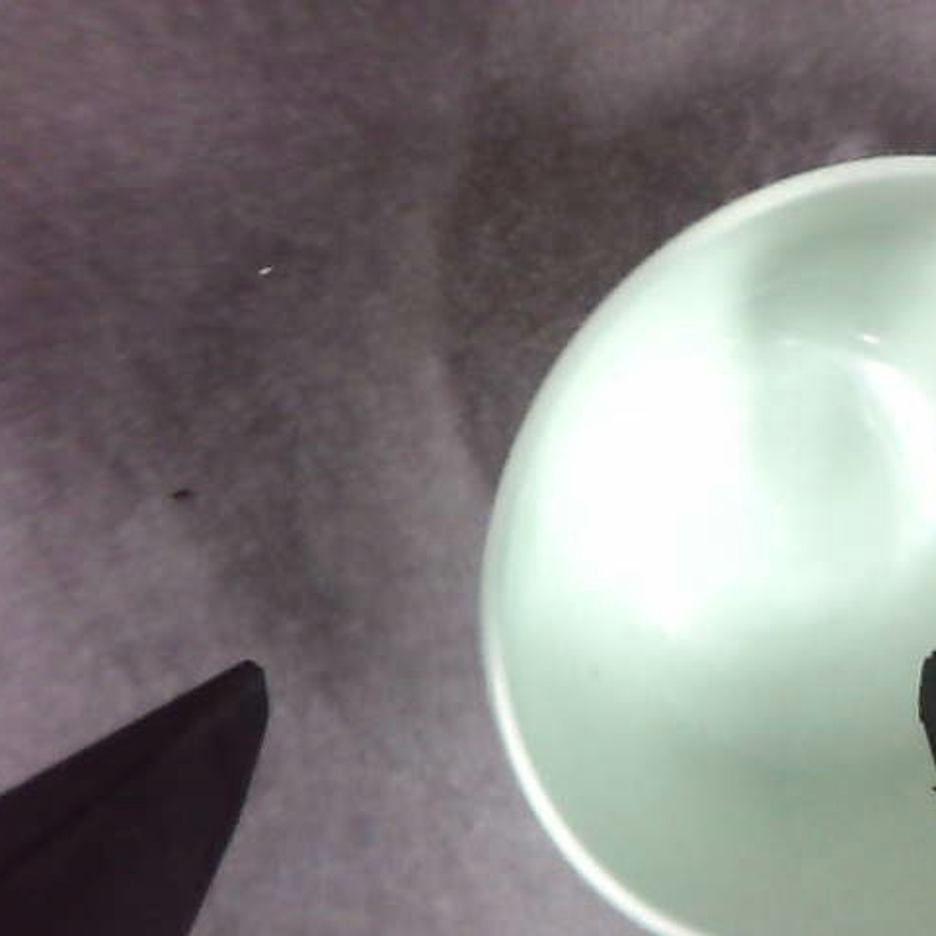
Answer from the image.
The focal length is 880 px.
range to the green bowl at (884, 420) from gripper tips = 10.4 cm
